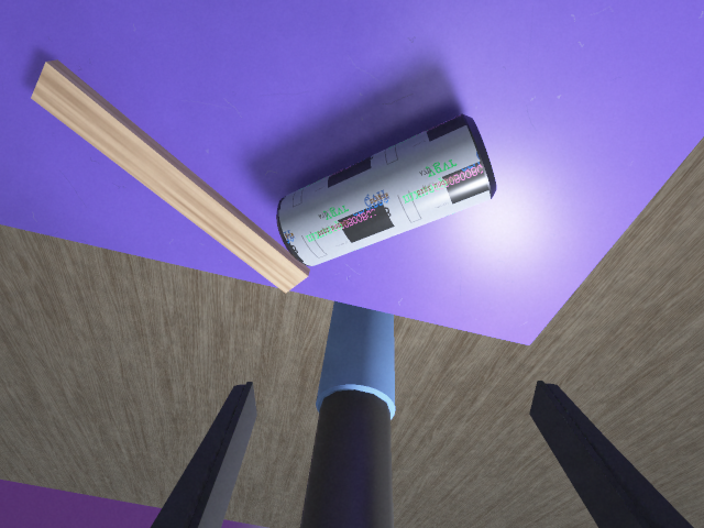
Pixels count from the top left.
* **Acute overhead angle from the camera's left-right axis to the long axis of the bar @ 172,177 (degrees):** 46 degrees
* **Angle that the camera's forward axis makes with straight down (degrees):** 37 degrees
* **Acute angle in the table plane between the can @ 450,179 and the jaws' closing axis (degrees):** 27 degrees
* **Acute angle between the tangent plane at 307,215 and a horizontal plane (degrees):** 40 degrees
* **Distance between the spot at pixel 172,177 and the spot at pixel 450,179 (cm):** 19.4 centimeters
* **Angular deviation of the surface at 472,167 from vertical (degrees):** 76 degrees
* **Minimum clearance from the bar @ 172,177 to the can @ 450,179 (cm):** 3.0 centimeters
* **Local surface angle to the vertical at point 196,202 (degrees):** 90 degrees
